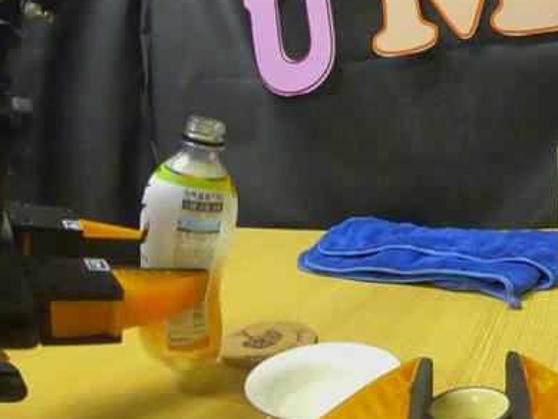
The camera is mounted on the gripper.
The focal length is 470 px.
farther from camera (the teacup lid at (469, 411) vs the spot at pixel (438, 55)): the spot at pixel (438, 55)
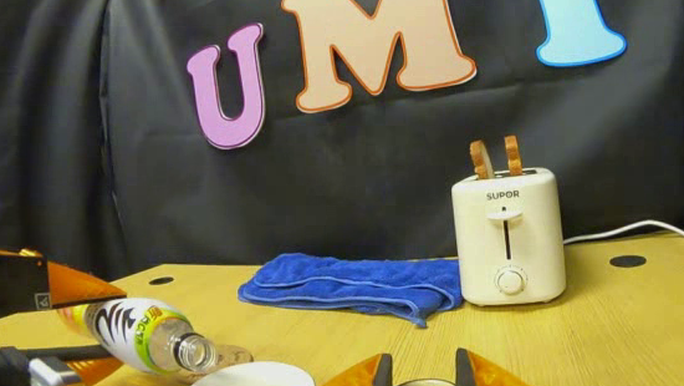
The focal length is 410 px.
farther from camera (the blue towel at (353, 285) vs the toaster at (508, 235)): the blue towel
